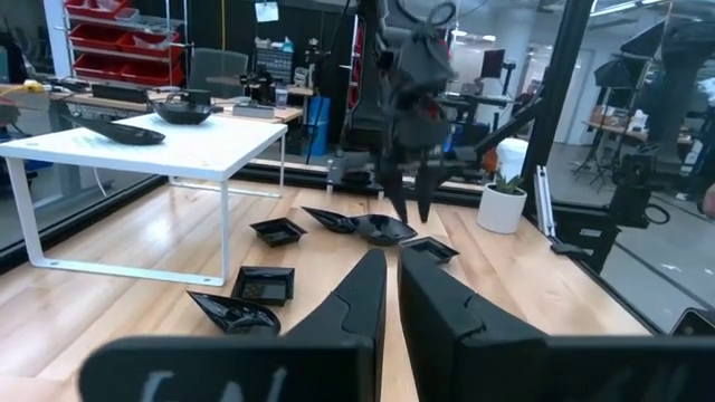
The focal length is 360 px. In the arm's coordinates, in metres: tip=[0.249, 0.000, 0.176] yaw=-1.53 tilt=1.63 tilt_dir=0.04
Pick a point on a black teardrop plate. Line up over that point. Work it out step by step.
Black teardrop plate: at (241, 317)
Where the gripper would land: below the image
Error right in the image ≈ -0.098 m
Error up in the image ≈ 0.185 m
Image right, in the arm's axes = (cos(yaw), sin(yaw)) = (cos(-1.53), sin(-1.53)) = (0.041, -0.999)
Image up, in the arm's axes = (-sin(yaw), cos(yaw)) = (0.999, 0.041)
Move = error right × image right + error up × image up = -0.098 × (0.041, -0.999) + 0.185 × (0.999, 0.041) = (0.181, 0.105) m
Target = tip + move = (0.249, 0.000) + (0.181, 0.105) = (0.430, 0.105) m
Length of the move = √(0.181² + 0.105²) = 0.209 m
Lined up to begin with (within 0.02 m)? 0.209 ≥ 0.02, so no
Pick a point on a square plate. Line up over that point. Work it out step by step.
Square plate: at (264, 283)
Where the gripper would land: below the image
Error right in the image ≈ -0.095 m
Error up in the image ≈ 0.256 m
Image right, in the arm's axes = (cos(yaw), sin(yaw)) = (cos(-1.53), sin(-1.53)) = (0.041, -0.999)
Image up, in the arm's axes = (-sin(yaw), cos(yaw)) = (0.999, 0.041)
Move = error right × image right + error up × image up = -0.095 × (0.041, -0.999) + 0.256 × (0.999, 0.041) = (0.252, 0.105) m
Target = tip + move = (0.249, 0.000) + (0.252, 0.105) = (0.501, 0.105) m
Length of the move = √(0.252² + 0.105²) = 0.273 m
Lined up to begin with (within 0.02 m)? 0.273 ≥ 0.02, so no
